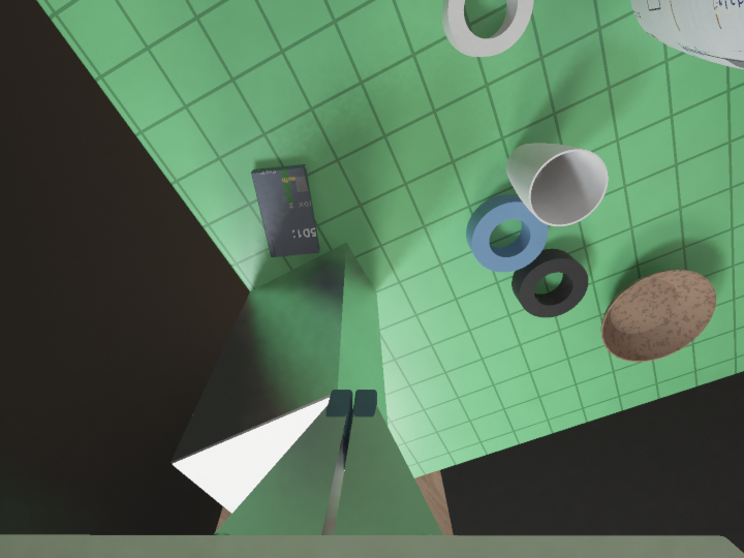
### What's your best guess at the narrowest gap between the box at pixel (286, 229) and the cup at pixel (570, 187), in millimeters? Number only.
146

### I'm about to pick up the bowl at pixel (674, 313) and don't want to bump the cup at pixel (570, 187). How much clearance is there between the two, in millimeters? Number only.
112

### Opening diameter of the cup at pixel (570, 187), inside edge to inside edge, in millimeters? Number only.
45

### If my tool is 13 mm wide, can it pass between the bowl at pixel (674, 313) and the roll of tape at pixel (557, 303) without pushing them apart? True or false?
True.

